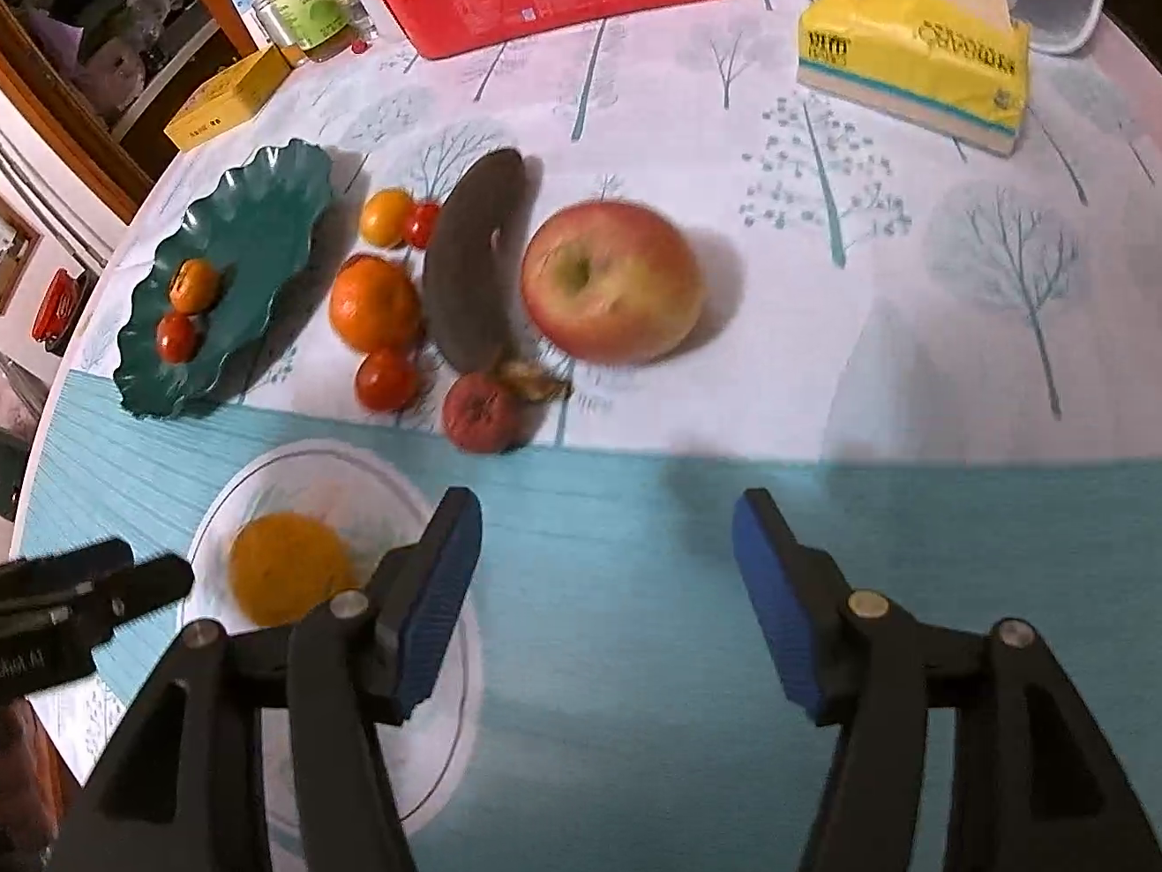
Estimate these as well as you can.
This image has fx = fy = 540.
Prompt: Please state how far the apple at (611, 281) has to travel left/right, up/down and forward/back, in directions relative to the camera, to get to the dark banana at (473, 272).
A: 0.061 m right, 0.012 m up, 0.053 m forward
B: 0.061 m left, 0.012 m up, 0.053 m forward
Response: B

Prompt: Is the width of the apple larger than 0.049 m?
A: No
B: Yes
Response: B

